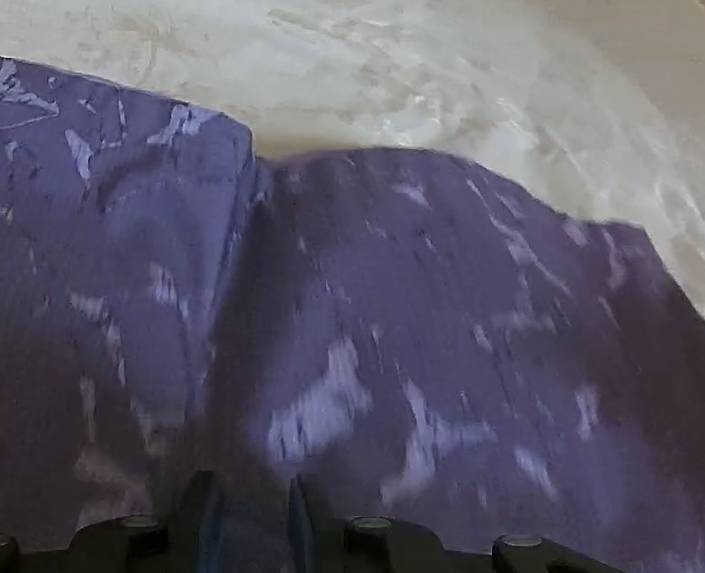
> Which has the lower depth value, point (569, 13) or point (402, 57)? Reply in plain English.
Should be point (402, 57).
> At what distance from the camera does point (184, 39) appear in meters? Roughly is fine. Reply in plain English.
Its depth is about 0.35 meters.
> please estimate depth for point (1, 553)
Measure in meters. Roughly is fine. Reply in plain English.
Somewhere near 0.08 meters.
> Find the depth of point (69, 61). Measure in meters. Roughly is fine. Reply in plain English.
About 0.29 meters.
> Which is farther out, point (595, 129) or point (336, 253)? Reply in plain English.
That's point (595, 129).
